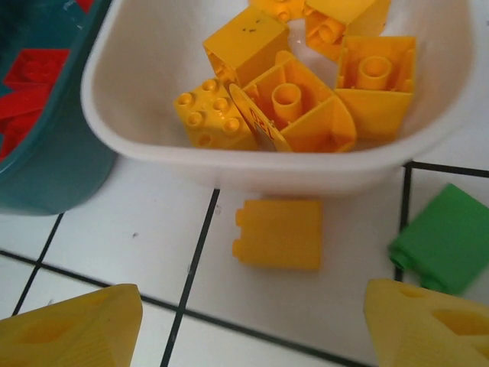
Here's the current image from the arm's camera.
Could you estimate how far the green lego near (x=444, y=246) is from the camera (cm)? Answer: 12.6 centimetres.
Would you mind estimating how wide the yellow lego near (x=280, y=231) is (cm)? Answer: 3.8 centimetres.
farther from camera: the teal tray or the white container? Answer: The white container.
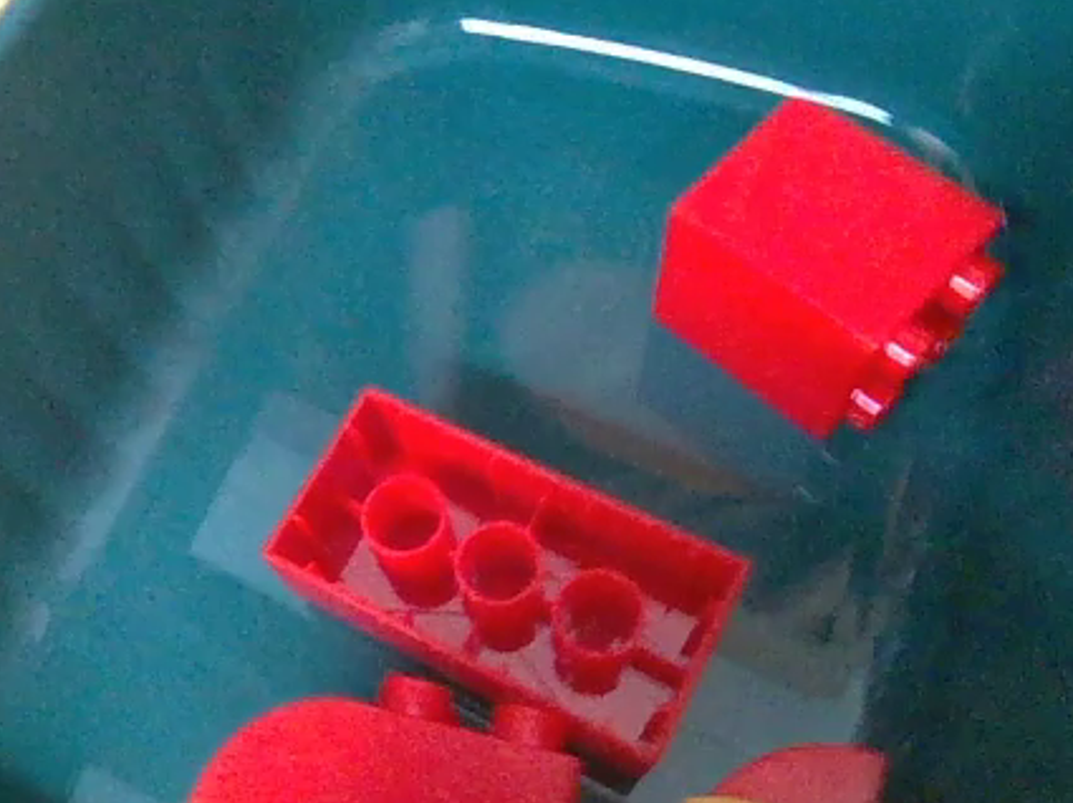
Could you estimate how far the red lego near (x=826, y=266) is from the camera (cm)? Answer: 15.0 centimetres.
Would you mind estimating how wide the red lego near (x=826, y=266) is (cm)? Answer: 4.5 centimetres.
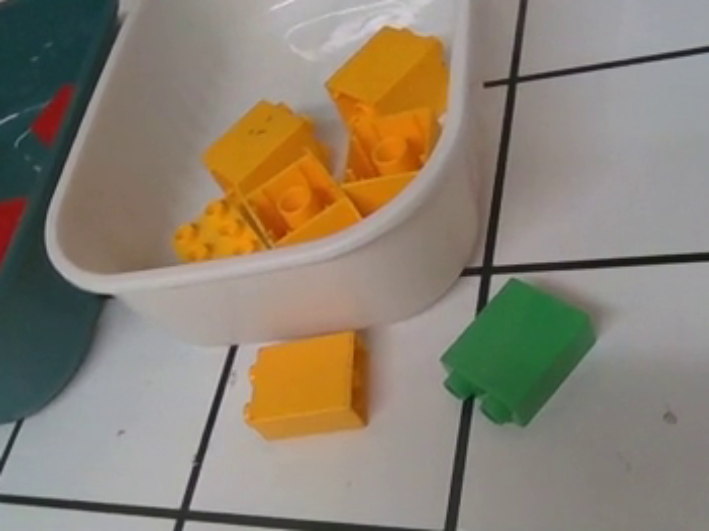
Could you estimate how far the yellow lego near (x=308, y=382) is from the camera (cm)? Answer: 27.6 centimetres.
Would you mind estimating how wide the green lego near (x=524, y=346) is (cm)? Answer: 3.4 centimetres.
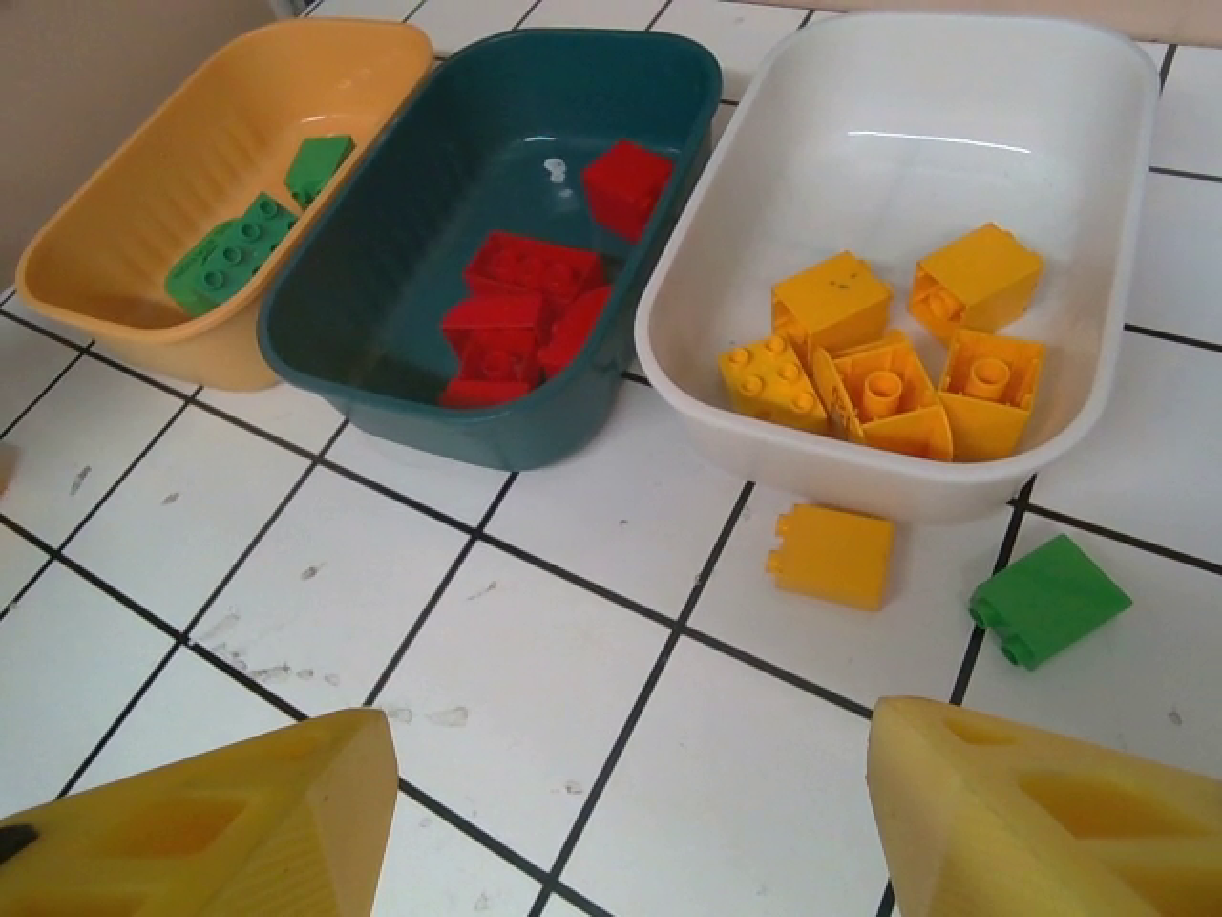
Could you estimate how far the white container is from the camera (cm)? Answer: 38.3 centimetres.
